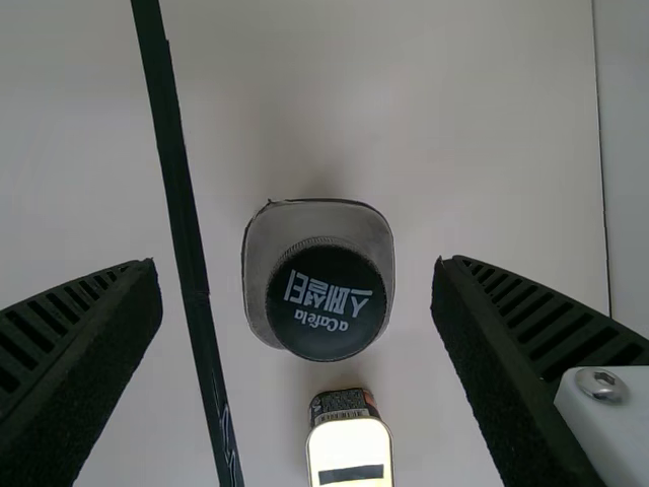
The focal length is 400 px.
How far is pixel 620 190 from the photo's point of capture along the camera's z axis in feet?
0.940

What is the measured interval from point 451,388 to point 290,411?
125mm

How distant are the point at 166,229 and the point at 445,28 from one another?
24.2 cm

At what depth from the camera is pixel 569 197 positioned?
29.6 centimetres

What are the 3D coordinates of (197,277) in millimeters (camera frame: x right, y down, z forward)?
(-92, 25, 286)

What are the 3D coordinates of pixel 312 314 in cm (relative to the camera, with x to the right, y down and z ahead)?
(-0.4, 2.2, 12.5)

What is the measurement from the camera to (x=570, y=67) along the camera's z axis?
286mm

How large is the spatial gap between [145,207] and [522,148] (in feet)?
0.902

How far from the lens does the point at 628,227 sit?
285 mm

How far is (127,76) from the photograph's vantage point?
269mm

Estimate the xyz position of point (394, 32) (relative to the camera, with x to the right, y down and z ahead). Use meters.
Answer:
(0.049, -0.147, 0.277)

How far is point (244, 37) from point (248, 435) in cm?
28.9

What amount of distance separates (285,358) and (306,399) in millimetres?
36

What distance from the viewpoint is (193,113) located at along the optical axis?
0.900 ft

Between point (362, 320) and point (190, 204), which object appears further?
point (190, 204)

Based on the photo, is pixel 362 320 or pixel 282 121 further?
pixel 282 121

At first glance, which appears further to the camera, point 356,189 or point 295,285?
point 356,189

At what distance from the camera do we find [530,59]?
284mm

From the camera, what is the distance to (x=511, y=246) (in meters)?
0.297

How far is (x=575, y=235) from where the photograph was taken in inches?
11.80

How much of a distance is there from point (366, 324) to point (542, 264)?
0.230 meters
